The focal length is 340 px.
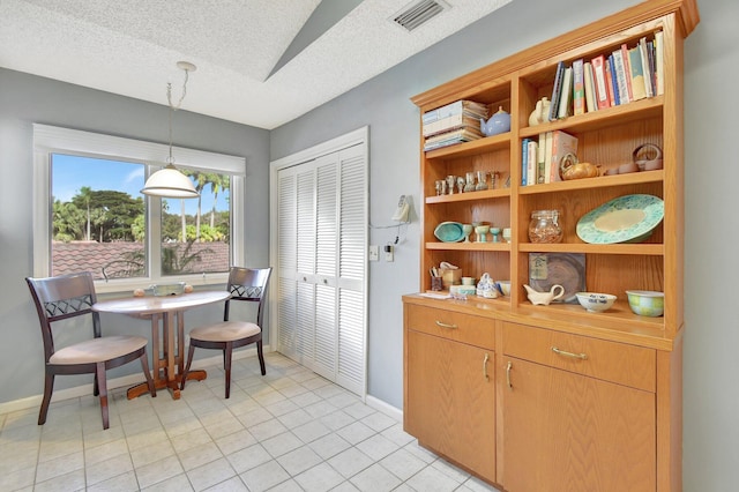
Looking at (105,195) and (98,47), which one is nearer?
(98,47)

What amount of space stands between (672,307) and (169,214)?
3759 mm

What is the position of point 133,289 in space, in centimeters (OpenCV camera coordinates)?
(-214, 39, 309)

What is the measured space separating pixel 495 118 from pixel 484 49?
1.53 feet

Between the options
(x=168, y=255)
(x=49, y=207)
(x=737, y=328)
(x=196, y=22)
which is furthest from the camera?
(x=168, y=255)

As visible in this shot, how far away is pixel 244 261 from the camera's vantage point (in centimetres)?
376

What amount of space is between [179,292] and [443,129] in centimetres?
262

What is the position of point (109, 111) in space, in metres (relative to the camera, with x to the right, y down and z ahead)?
(-2.26, -1.17, 2.96)

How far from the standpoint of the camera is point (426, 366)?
195cm

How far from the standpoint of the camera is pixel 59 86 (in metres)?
2.73

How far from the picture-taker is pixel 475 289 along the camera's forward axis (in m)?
1.95

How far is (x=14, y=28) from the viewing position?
2.05 m

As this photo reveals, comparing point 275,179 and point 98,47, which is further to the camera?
point 275,179

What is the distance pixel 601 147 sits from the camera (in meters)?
1.61

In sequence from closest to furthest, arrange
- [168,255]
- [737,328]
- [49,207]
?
[737,328] → [49,207] → [168,255]

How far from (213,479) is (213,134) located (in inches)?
121

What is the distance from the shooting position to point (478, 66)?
200 centimetres

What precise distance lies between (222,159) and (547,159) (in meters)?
3.13

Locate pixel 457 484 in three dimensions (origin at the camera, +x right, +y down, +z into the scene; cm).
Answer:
(46, 124, 178)

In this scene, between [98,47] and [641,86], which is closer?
[641,86]

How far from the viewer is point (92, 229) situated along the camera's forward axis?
2.97 metres

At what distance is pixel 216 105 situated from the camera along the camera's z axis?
10.6 ft

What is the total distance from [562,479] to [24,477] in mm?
2666
